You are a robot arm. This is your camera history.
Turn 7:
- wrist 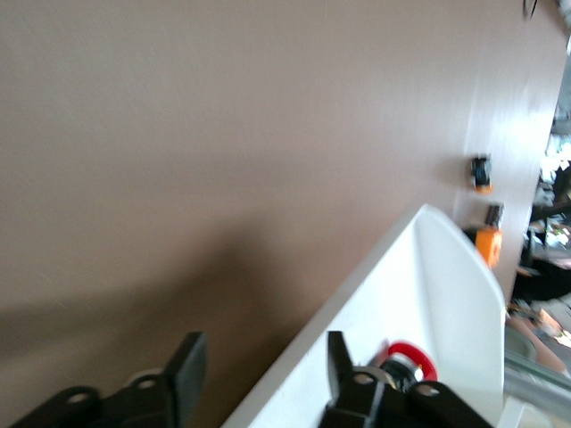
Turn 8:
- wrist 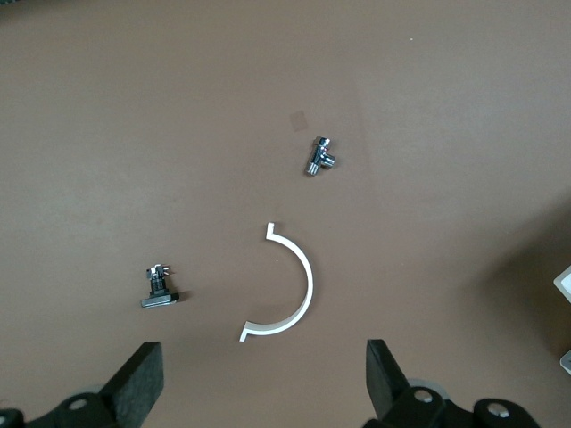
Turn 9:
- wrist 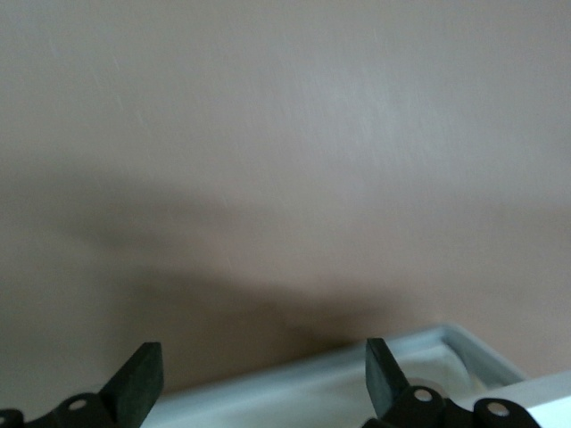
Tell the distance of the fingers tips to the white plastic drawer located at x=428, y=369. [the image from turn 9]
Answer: roughly 6.1 inches
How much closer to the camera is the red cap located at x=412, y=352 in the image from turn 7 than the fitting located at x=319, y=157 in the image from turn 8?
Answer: 8.6 inches
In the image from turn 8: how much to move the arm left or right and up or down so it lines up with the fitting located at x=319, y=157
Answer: right 2.3 inches, up 4.8 inches
